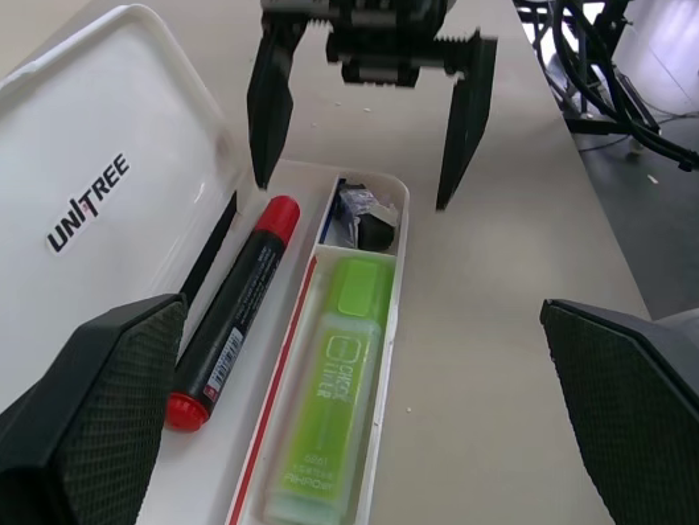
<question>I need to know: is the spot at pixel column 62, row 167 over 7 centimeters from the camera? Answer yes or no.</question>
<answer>yes</answer>
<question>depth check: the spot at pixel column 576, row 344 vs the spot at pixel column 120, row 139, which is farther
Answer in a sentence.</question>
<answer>The spot at pixel column 120, row 139 is more distant.</answer>
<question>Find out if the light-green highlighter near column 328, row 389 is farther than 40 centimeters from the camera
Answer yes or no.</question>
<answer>no</answer>
